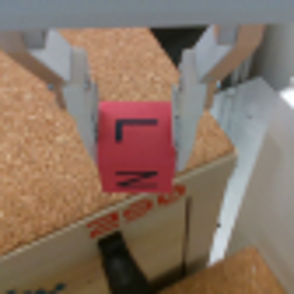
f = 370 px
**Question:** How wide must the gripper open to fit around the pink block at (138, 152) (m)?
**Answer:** 0.037 m

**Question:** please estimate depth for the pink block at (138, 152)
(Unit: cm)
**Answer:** 18.5 cm

